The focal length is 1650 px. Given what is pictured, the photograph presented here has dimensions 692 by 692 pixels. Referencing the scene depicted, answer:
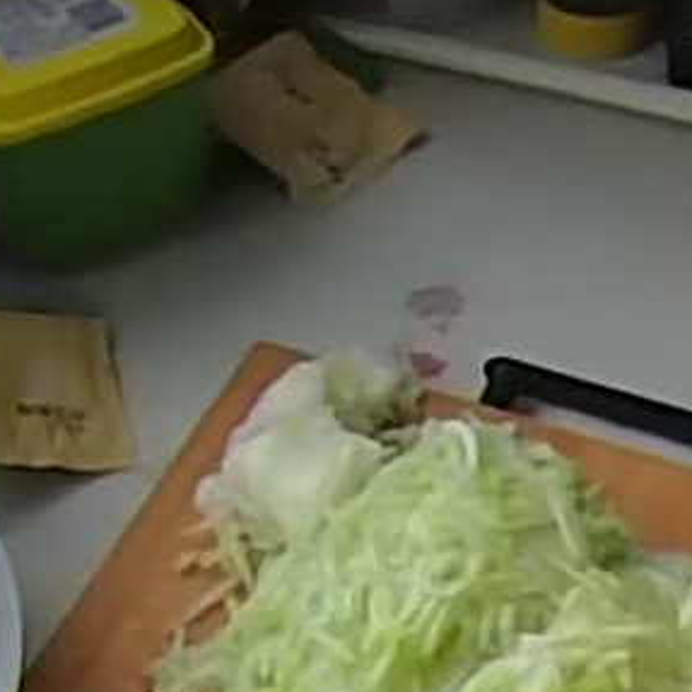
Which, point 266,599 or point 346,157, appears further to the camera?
point 346,157

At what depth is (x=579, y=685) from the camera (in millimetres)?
475

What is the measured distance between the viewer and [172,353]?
73.7cm

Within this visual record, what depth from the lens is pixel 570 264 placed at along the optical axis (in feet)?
2.495

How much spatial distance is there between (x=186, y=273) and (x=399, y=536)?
9.84 inches

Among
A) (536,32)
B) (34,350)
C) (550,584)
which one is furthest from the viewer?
(536,32)

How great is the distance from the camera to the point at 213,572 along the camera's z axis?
1.851 feet

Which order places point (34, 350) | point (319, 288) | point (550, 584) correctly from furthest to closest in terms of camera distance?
point (319, 288) → point (34, 350) → point (550, 584)

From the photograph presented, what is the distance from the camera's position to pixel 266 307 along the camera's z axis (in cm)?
74.2

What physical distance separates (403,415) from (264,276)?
14.5cm

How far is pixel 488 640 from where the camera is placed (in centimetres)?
48.9

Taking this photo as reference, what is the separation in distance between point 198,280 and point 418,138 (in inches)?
5.18

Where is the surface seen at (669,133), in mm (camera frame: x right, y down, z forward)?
(148, -98, 776)

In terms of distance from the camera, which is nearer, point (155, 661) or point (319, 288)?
point (155, 661)

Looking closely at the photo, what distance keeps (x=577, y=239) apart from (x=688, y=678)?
0.312 meters

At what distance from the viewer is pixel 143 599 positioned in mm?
554

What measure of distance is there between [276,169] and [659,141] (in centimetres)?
17.8

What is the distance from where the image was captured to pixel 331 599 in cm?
50.4

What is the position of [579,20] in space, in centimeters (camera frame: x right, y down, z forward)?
(11.4, -16.0, 81.7)

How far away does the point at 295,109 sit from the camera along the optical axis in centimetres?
77.0

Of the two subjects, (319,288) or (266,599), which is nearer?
(266,599)

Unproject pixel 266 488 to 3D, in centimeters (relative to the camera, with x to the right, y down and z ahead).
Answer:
(-2.7, 4.8, 55.8)

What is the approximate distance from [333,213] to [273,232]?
0.102 feet
